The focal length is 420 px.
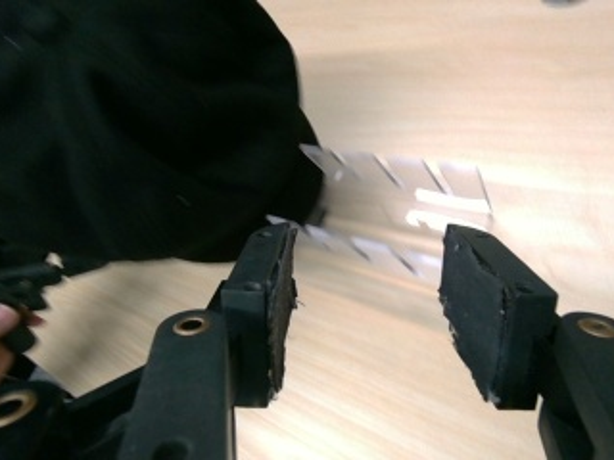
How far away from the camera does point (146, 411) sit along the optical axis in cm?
5.4

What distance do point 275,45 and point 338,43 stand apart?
0.215 m

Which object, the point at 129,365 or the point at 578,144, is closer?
the point at 578,144

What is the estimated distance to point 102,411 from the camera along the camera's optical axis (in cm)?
6.5

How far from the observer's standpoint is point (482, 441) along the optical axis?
257 millimetres

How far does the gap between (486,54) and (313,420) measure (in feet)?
1.142

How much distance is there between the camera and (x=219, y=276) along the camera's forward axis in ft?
1.411

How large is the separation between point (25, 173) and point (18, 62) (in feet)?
0.181

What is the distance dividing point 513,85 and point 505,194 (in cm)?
10.4

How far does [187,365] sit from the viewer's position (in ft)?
0.203

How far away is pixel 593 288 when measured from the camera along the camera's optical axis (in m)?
0.257

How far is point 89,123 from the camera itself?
0.214 metres

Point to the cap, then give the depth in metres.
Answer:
(118, 123), 0.222 metres

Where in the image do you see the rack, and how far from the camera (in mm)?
(396,196), 358 mm

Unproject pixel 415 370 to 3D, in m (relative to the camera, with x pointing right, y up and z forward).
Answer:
(0.078, -0.102, 0.296)

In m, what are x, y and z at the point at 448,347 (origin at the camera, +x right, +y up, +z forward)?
(0.100, -0.084, 0.290)

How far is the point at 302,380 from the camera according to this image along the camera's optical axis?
33.9 centimetres

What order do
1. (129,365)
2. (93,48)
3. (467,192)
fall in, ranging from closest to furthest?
(93,48) → (467,192) → (129,365)

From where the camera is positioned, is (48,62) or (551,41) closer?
(48,62)
